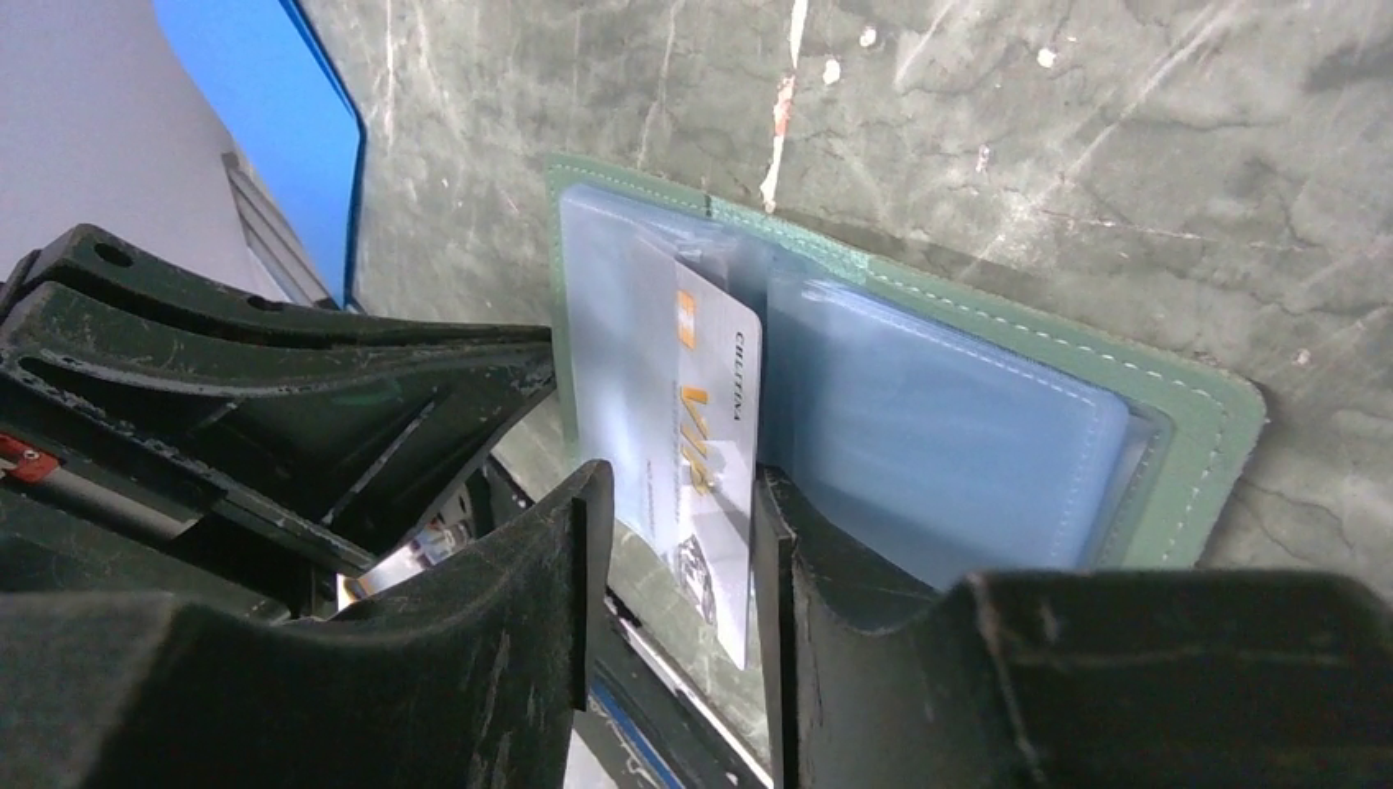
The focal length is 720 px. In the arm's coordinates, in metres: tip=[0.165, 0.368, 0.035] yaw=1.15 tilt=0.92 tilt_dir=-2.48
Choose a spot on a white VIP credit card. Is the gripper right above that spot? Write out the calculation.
White VIP credit card: at (710, 411)
Going straight down, the gripper lands at: (711, 466)
Gap right in the image: about 0.000 m
Gap up in the image: about 0.013 m
Image right, in the arm's axes = (cos(yaw), sin(yaw)) = (cos(1.15), sin(1.15)) = (0.408, 0.913)
Image up, in the arm's axes = (-sin(yaw), cos(yaw)) = (-0.913, 0.408)
Move = gap right * image right + gap up * image up = 0.000 * (0.408, 0.913) + 0.013 * (-0.913, 0.408) = (-0.012, 0.005) m
Target = tip + move = (0.165, 0.368) + (-0.012, 0.005) = (0.153, 0.373) m
Length of the move = sqrt((-0.012)^2 + 0.005^2) = 0.013 m
Lined up (within 0.02 m)? 0.013 < 0.02, so yes
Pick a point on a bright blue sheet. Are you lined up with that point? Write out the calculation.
Bright blue sheet: at (263, 99)
Going straight down, the gripper lands at: (711, 466)
Gap right in the image: about -0.345 m
Gap up in the image: about 0.051 m
Image right, in the arm's axes = (cos(yaw), sin(yaw)) = (cos(1.15), sin(1.15)) = (0.408, 0.913)
Image up, in the arm's axes = (-sin(yaw), cos(yaw)) = (-0.913, 0.408)
Move = gap right * image right + gap up * image up = -0.345 * (0.408, 0.913) + 0.051 * (-0.913, 0.408) = (-0.187, -0.294) m
Target = tip + move = (0.165, 0.368) + (-0.187, -0.294) = (-0.022, 0.074) m
Length of the move = sqrt((-0.187)^2 + (-0.294)^2) = 0.348 m
Lined up (within 0.02 m)? 0.348 >= 0.02, so no
